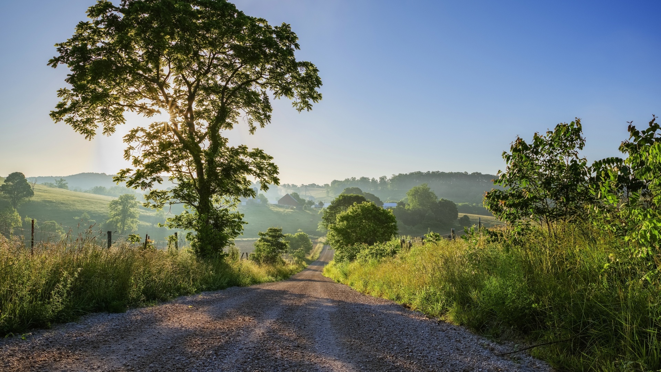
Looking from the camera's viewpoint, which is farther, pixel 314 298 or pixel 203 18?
pixel 203 18

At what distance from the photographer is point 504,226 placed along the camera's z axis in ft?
23.7

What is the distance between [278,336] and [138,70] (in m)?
14.8

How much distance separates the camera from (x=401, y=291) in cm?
852

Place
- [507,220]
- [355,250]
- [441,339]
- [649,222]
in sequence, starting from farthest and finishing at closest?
[355,250], [507,220], [441,339], [649,222]

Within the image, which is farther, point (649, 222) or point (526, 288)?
point (526, 288)

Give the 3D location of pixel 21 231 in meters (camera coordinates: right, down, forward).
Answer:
(-8.13, 1.19, 7.54)

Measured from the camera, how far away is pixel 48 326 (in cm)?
459

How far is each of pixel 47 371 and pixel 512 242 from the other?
25.8 ft

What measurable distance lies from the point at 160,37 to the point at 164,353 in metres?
13.0

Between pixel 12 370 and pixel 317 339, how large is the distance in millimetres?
3673

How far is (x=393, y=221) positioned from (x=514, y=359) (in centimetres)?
3089

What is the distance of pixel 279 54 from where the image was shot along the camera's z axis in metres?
15.3

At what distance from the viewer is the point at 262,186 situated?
15586mm

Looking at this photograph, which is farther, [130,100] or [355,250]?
[355,250]

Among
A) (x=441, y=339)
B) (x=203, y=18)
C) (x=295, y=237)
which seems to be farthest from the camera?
(x=295, y=237)

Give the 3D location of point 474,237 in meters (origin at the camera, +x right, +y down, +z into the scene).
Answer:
(3.68, 1.31, 7.30)

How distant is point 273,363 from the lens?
3545 mm

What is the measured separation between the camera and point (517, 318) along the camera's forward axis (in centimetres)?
469

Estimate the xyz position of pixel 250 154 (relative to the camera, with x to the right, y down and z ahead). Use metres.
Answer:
(-4.44, -1.73, 15.90)

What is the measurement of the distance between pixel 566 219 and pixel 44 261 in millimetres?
10844

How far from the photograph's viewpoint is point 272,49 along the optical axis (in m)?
14.9

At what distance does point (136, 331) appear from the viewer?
4832mm
